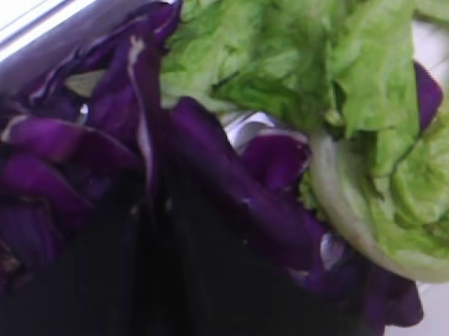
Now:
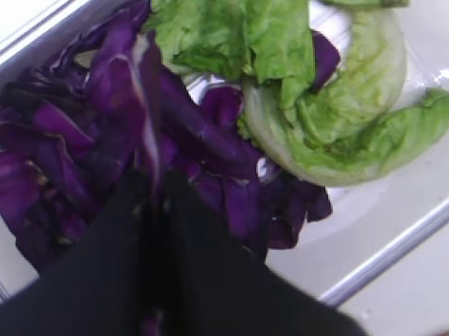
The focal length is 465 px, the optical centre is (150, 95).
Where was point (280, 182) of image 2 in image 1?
[351, 270]
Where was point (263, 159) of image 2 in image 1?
[328, 236]
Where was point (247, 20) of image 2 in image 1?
[333, 41]
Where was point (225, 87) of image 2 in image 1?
[284, 136]
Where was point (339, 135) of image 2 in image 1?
[445, 211]
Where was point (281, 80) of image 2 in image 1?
[376, 133]
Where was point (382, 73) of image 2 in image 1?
out of view
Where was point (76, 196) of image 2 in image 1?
hidden
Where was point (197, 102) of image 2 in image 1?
[238, 151]
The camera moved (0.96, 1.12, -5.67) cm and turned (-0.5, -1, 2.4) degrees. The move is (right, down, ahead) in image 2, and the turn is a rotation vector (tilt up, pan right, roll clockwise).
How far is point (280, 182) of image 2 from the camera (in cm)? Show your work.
Same point in image 1: (351, 270)
Lens distortion: small
With the camera's turn undone = (351, 270) rotated by (0.5, 1, -2.4) degrees = (367, 258)
Disparity in x = 367 - 280 = 87 px
Pixels from centre = 367 - 150 = 217 px
Depth = (focal length * move right - pixels from centre * move ahead) / disparity = (465 * 0.96 - 217 * (-5.67)) / 87 = (446.4 - (-1230.39)) / 87 = 1676.79 / 87 = 19.3 cm
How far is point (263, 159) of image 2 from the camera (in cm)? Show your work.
Same point in image 1: (328, 236)
Lens distortion: small
With the camera's turn undone = (328, 236) rotated by (0.5, 1, -2.4) degrees = (343, 225)
Disparity in x = 343 - 263 = 80 px
Pixels from centre = 343 - 150 = 193 px
Depth = (focal length * move right - pixels from centre * move ahead) / disparity = (465 * 0.96 - 193 * (-5.67)) / 80 = (446.4 - (-1094.31)) / 80 = 1540.71 / 80 = 19.3 cm
